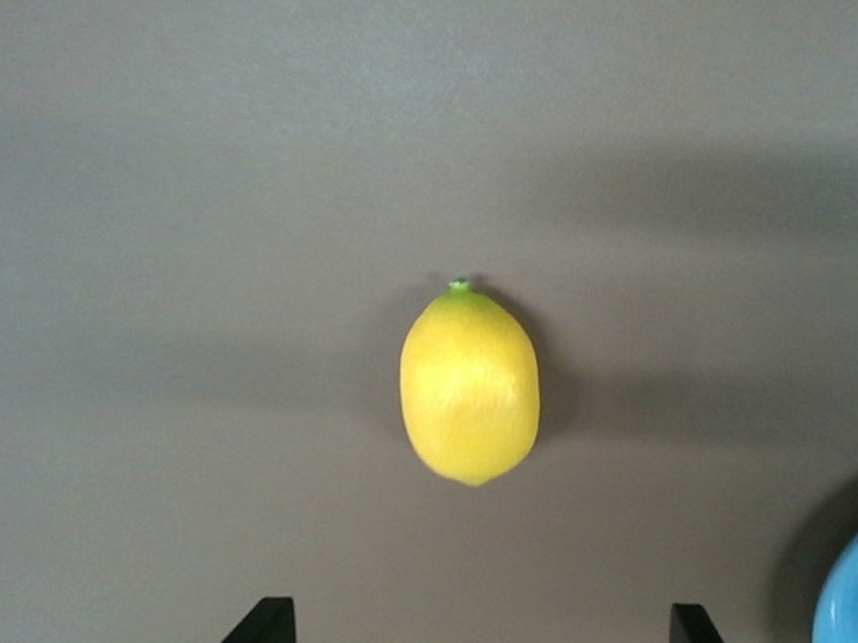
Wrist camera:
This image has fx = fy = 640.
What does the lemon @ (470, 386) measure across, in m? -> 0.058 m
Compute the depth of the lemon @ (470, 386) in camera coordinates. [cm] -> 26.0 cm
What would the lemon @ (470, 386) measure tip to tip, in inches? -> 3.5 in
